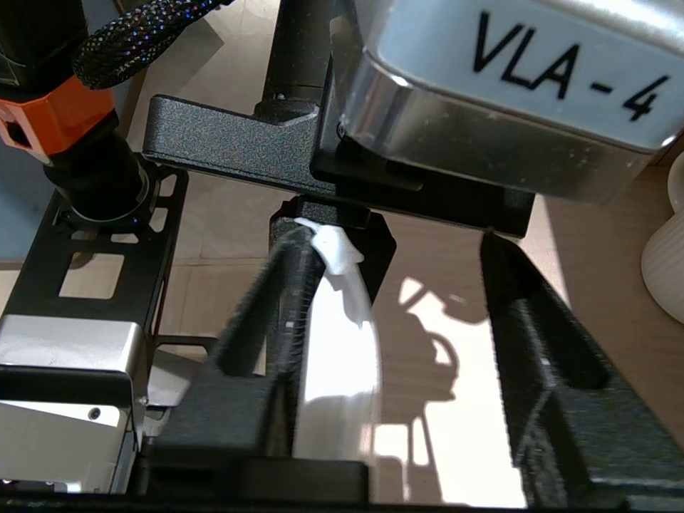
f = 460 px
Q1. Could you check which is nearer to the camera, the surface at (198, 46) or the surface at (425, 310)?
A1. The closer one is the surface at (425, 310).

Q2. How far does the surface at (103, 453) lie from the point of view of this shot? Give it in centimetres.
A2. About 43.1 centimeters.

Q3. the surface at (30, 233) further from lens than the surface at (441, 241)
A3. Yes

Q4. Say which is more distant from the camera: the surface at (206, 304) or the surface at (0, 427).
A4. I think the surface at (206, 304).

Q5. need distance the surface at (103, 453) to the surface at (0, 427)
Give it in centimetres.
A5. I get 15.7 centimeters.

